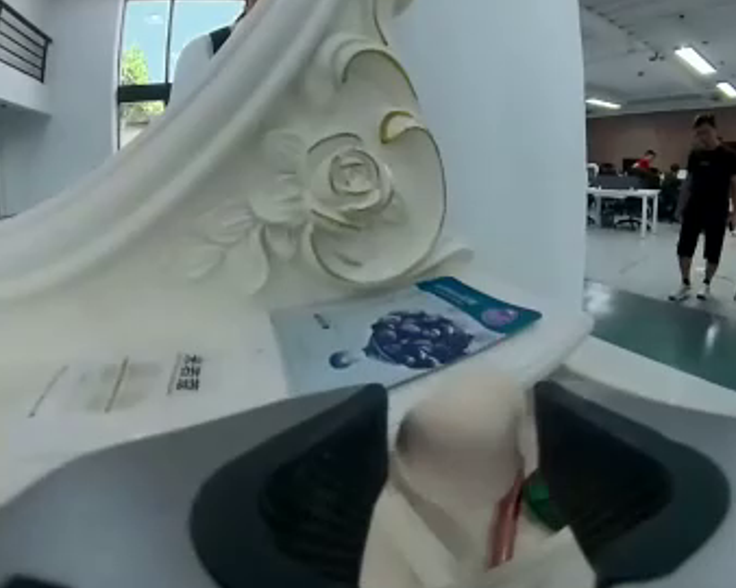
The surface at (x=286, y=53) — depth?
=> 0.176 m.
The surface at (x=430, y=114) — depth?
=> 0.281 m.
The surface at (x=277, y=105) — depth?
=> 0.191 m.
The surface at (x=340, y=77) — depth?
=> 0.197 m.
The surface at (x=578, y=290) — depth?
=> 0.460 m.
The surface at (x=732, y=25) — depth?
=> 1.239 m.
